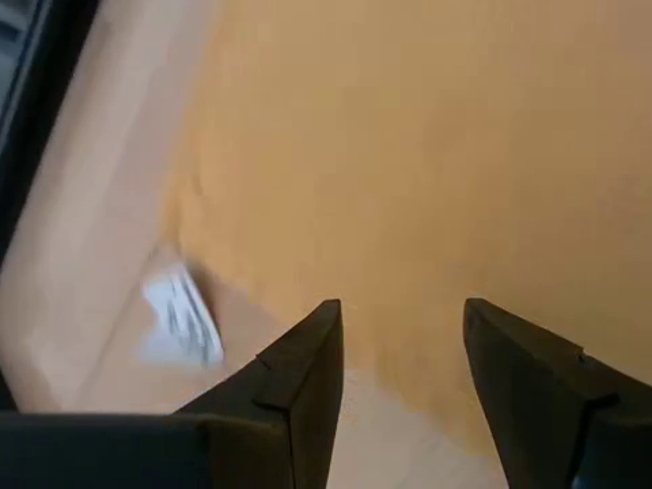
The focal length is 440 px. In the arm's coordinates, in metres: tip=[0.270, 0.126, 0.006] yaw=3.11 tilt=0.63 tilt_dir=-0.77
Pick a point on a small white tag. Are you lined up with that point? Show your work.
Small white tag: at (181, 319)
Spot straight below the gripper: (429, 319)
Gap right in the picture: about -0.107 m
Gap up in the picture: about -0.005 m
Picture right, in the arm's axes = (cos(yaw), sin(yaw)) = (cos(3.11), sin(3.11)) = (-1.000, 0.032)
Picture up, in the arm's axes = (-sin(yaw), cos(yaw)) = (-0.032, -1.000)
Move = gap right * picture right + gap up * picture up = -0.107 * (-1.000, 0.032) + (-0.005) * (-0.032, -1.000) = (0.107, 0.002) m
New position = tip + move = (0.270, 0.126) + (0.107, 0.002) = (0.377, 0.128) m
Length of the move = sqrt(0.107^2 + 0.002^2) = 0.107 m
Lined up (within 0.02 m)? 0.107 >= 0.02, so no
